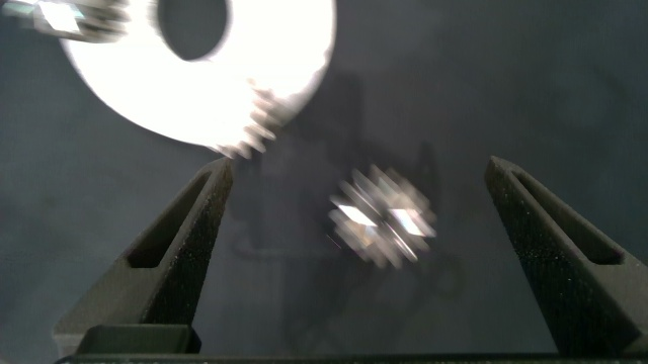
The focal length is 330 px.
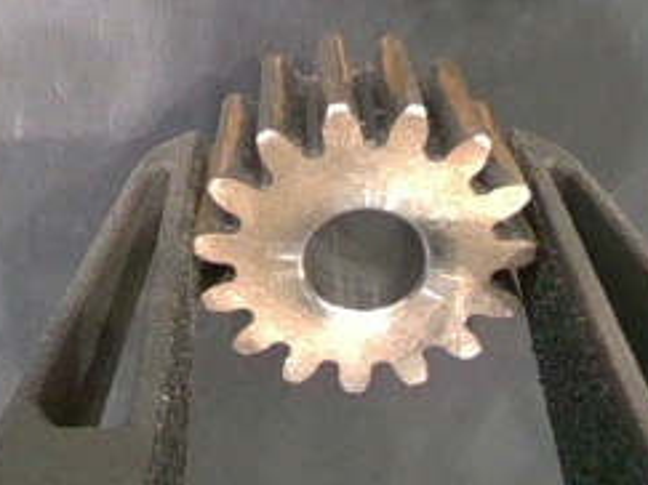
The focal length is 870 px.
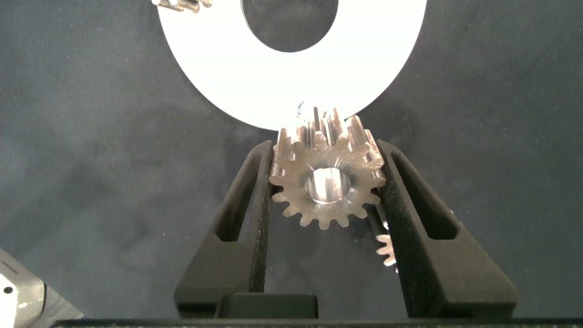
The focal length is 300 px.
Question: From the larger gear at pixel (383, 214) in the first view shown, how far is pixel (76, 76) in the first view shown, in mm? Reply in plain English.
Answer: roughly 200 mm

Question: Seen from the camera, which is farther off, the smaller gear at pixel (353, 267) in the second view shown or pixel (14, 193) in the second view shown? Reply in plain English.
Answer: Pixel (14, 193) in the second view shown, it's more distant.

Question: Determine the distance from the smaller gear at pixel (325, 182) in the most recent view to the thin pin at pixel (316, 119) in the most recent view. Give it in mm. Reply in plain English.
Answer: Estimated: 24 mm.

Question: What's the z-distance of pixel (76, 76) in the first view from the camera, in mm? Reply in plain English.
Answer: Maybe 188 mm.

